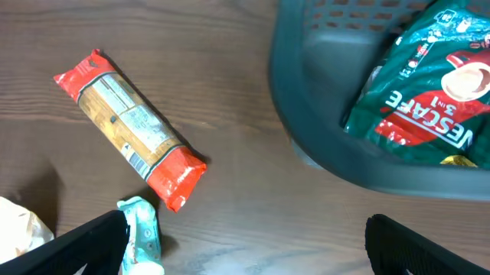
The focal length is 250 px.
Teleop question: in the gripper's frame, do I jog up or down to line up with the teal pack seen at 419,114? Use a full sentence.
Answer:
For pointing at the teal pack seen at 419,114, the required vertical shift in the end effector's frame is down.
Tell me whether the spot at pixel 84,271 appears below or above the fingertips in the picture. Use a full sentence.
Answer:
In the picture, the spot at pixel 84,271 is below the fingertips.
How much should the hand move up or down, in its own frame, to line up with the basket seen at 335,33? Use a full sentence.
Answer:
According to the wrist camera, the basket sits relative to the claw's center line at 46 mm up.
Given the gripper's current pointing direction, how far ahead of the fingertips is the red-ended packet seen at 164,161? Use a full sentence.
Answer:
Only counting the approach direction, the red-ended packet is forward of the fingertip plane by 243 mm.
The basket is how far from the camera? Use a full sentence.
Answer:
The distance between the lens and the basket is 414 mm.
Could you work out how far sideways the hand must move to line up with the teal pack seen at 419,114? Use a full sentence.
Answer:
In the left-right direction, the teal pack seen at 419,114 is displaced from the claw by 227 mm right.
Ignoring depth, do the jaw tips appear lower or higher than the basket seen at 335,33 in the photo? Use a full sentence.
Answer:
In the photo, the jaw tips appear lower than the basket seen at 335,33.
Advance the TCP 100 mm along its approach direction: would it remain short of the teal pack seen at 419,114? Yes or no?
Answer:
yes
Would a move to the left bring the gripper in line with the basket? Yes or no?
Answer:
no
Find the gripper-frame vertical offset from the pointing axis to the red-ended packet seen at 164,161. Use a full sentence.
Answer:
The up/down move of the end effector in its own frame that lines it up with the red-ended packet seen at 164,161 is 121 mm down.
